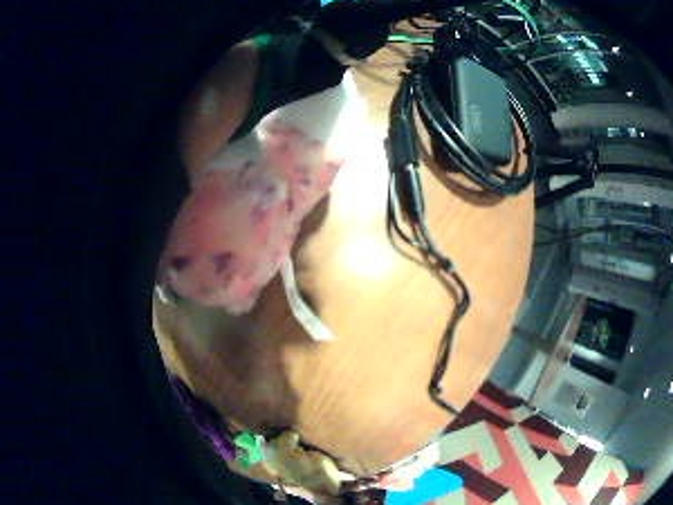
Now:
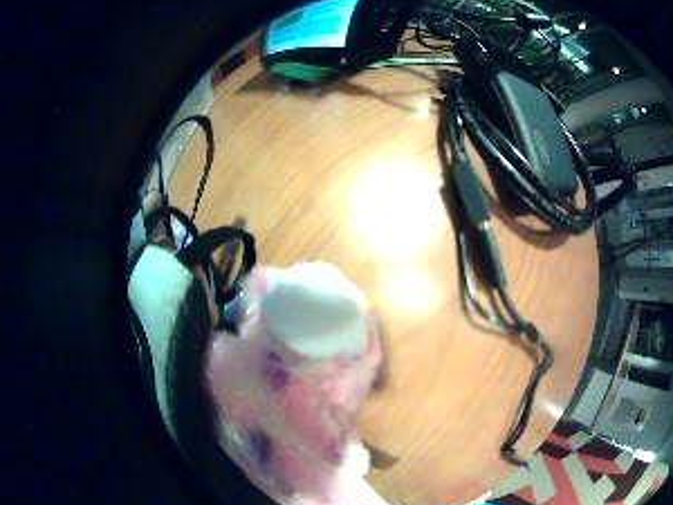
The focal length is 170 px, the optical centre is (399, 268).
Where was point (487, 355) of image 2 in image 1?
[408, 281]
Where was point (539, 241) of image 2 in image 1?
[467, 196]
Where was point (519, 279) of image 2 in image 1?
[442, 221]
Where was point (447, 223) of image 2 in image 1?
[386, 167]
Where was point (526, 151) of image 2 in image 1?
[459, 119]
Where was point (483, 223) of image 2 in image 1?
[408, 165]
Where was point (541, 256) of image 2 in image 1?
[468, 209]
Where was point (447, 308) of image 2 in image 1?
[375, 233]
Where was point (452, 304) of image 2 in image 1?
[379, 230]
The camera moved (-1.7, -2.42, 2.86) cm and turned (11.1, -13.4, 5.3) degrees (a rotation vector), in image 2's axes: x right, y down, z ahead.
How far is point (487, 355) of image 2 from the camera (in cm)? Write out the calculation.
In image 1: (408, 281)
Lens distortion: too large to triangulate
Depth ≈ 9.0 cm
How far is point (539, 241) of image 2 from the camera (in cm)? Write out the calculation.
In image 1: (467, 196)
Lens distortion: too large to triangulate
Depth ≈ 10.5 cm
